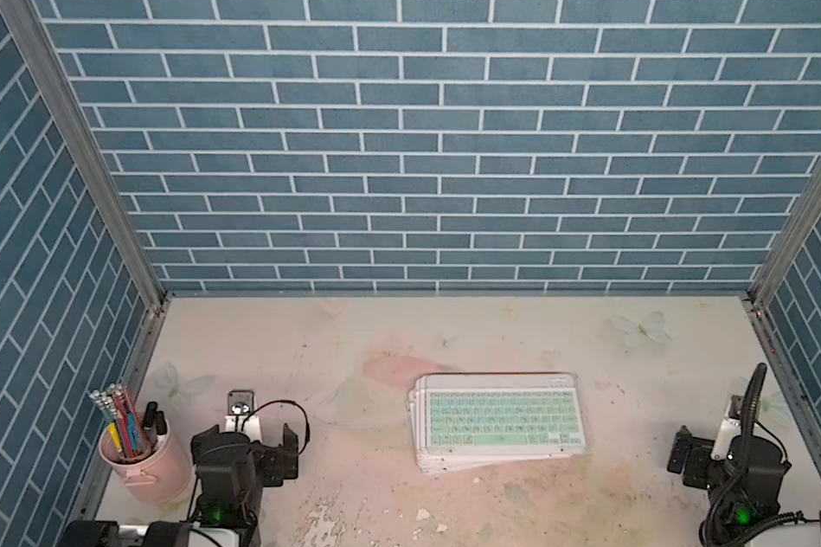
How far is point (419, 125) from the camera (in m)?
0.995
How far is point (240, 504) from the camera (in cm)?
73.0
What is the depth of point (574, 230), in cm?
115.7
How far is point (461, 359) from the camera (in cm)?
114.2
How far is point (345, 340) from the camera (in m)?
1.165
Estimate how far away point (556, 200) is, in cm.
111.0
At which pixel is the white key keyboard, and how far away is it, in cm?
(429, 464), 98.6 cm
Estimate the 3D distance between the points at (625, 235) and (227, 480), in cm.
82.3
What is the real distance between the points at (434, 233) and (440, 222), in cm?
2.8
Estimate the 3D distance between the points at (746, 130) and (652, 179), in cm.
15.4
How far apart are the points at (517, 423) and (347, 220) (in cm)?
47.1
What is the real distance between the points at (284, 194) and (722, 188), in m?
0.753
